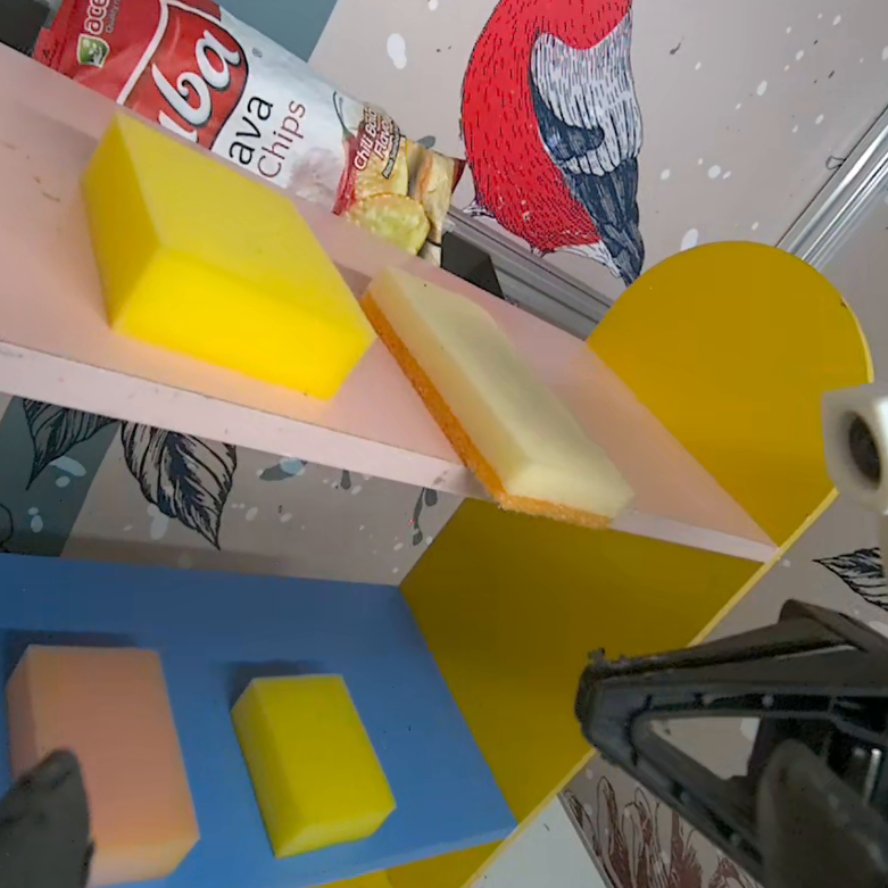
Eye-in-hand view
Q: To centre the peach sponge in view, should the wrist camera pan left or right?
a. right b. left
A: b. left
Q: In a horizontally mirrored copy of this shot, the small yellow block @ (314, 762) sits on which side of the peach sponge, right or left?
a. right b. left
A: b. left
